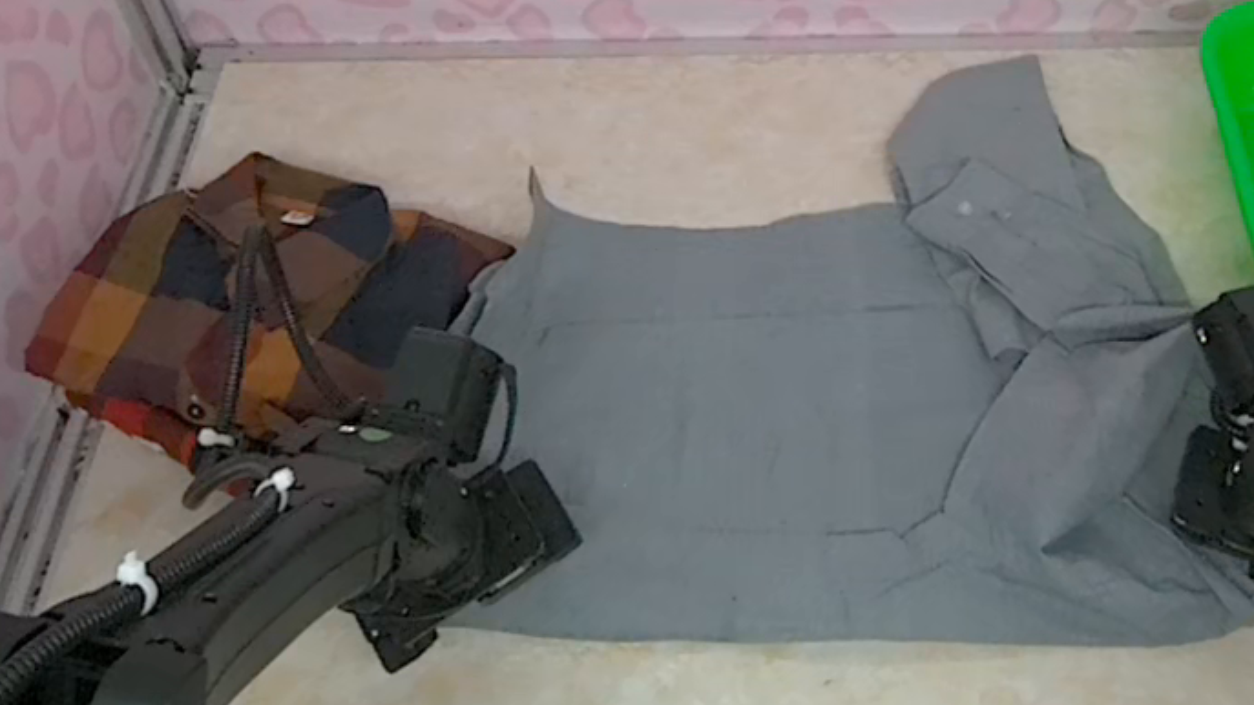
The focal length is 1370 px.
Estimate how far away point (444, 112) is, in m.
1.196
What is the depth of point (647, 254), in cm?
108.4
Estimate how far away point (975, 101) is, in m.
1.181
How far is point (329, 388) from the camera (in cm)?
84.6
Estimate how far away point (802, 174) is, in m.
1.144
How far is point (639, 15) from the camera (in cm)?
124.8
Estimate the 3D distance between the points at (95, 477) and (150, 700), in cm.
61.1
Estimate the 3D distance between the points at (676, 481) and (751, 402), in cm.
8.2
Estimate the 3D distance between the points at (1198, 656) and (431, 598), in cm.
48.5
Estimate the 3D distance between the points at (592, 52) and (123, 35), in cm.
40.7
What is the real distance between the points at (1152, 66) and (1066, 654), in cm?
55.1
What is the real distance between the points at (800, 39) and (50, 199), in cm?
64.2
